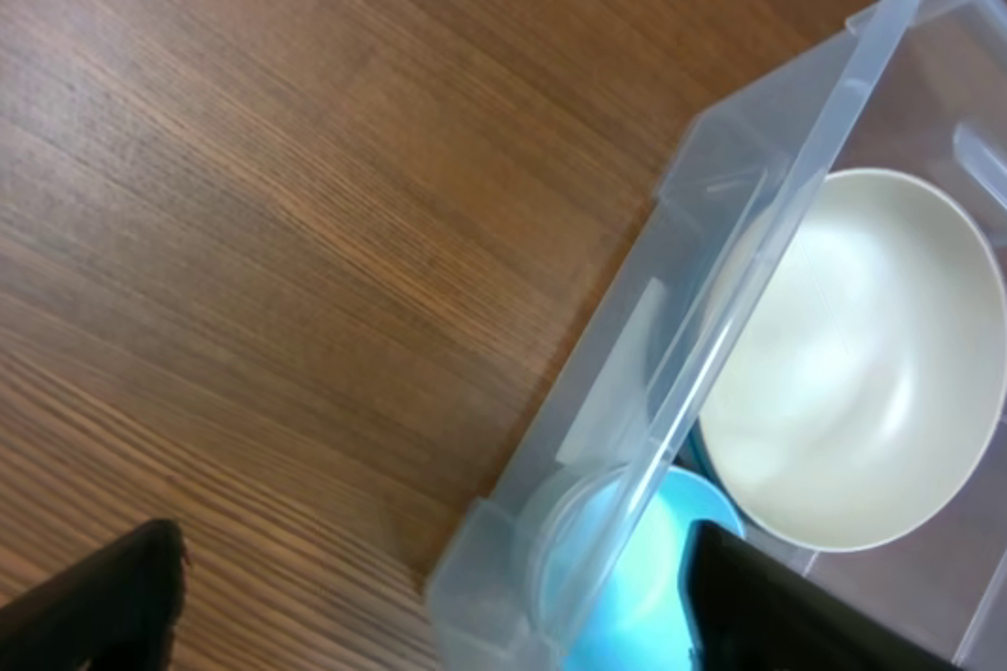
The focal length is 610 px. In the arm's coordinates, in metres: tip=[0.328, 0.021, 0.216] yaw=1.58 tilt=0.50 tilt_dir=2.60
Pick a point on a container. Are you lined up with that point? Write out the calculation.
Container: pixel (907, 97)
Going straight down, the gripper lands at: (310, 380)
Error right in the image: about 0.273 m
Error up in the image: about 0.143 m
Image right, in the arm's axes = (cos(yaw), sin(yaw)) = (cos(1.58), sin(1.58)) = (-0.009, 1.000)
Image up, in the arm's axes = (-sin(yaw), cos(yaw)) = (-1.000, -0.009)
Move = error right * image right + error up * image up = 0.273 * (-0.009, 1.000) + 0.143 * (-1.000, -0.009) = (-0.145, 0.272) m
New position = tip + move = (0.328, 0.021) + (-0.145, 0.272) = (0.183, 0.293) m
Distance to move = sqrt((-0.145)^2 + 0.272^2) = 0.308 m
Lined up (within 0.02 m)? 0.308 >= 0.02, so no
